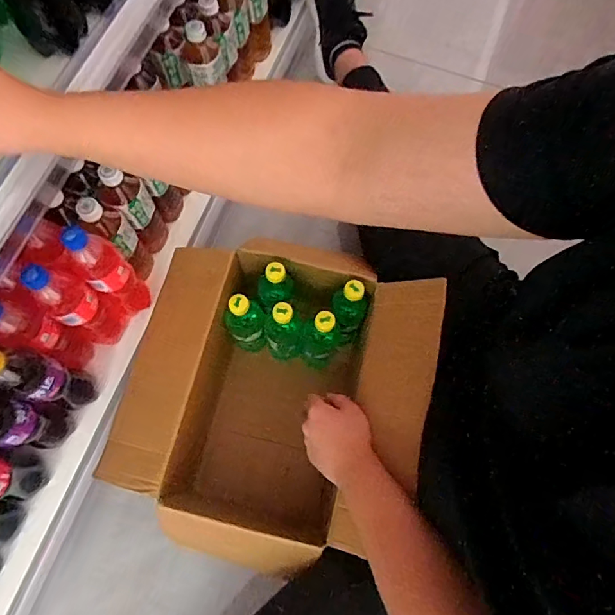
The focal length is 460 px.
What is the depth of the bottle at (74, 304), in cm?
64.8
